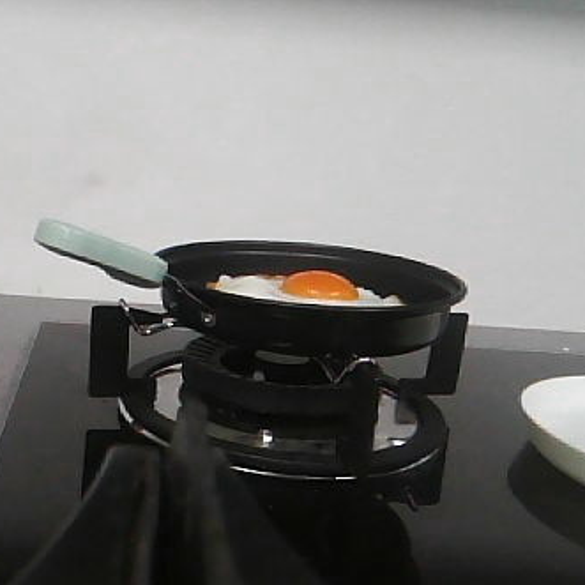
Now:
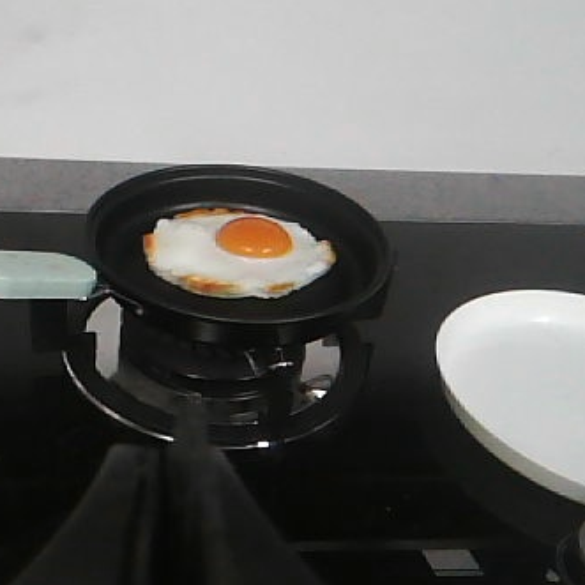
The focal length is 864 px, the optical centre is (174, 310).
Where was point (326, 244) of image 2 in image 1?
[394, 297]
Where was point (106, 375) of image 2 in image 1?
[166, 414]
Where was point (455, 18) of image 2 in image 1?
[489, 172]
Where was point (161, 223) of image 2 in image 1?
[224, 278]
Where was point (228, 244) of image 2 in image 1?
[294, 289]
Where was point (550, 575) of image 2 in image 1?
out of view
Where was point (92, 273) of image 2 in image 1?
[163, 267]
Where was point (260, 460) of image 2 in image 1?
[341, 492]
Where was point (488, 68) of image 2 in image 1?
[526, 221]
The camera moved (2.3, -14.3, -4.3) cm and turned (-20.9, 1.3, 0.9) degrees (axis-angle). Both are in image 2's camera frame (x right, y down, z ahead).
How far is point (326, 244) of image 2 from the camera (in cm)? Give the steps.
Match in image 1: (394, 297)
Lens distortion: small
Without the rotation = (394, 297) rotated by (20.9, -1.3, -0.9) degrees = (386, -38)
Parallax in y = -38 - 244 = -282 px
Pixels from centre = -38 - 310 = -348 px
Depth = (focal length × move down - pixels from centre × move ahead) / parallax = (864 × (-14.3) - (-348) × (-4.3)) / (-282) = (-12355.2 - 1496.4) / (-282) = -13851.6 / (-282) = 49.1 cm
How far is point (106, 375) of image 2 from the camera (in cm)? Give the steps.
Match in image 1: (166, 414)
Lens distortion: small
Without the rotation = (166, 414) rotated by (20.9, -1.3, -0.9) degrees = (145, 94)
Parallax in y = 94 - 375 = -281 px
Pixels from centre = 94 - 310 = -216 px
Depth = (focal length × move down - pixels from centre × move ahead) / parallax = (864 × (-14.3) - (-216) × (-4.3)) / (-281) = (-12355.2 - 928.8) / (-281) = -13284 / (-281) = 47.3 cm
